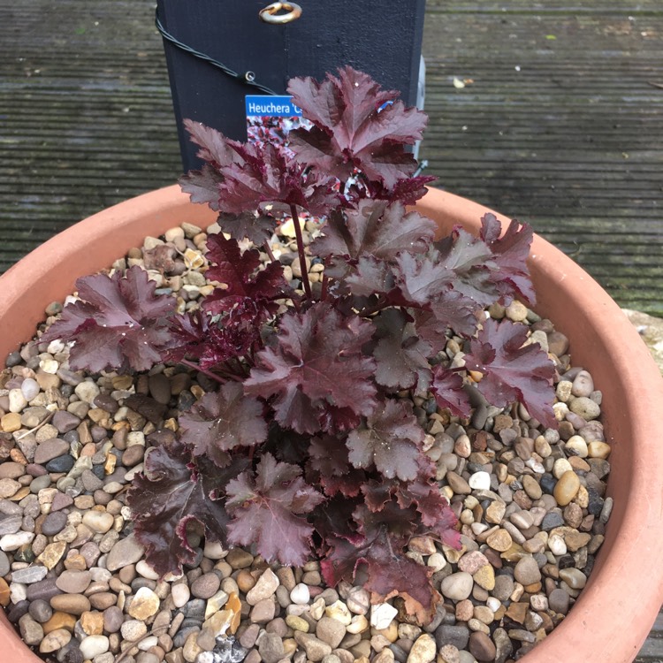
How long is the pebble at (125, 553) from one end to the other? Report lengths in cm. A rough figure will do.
3

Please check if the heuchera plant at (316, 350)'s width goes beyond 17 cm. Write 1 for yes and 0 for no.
1

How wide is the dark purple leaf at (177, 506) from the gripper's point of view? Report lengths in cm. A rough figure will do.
8

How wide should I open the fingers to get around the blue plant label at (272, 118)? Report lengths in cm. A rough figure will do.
5

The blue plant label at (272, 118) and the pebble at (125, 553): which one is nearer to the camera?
pebble

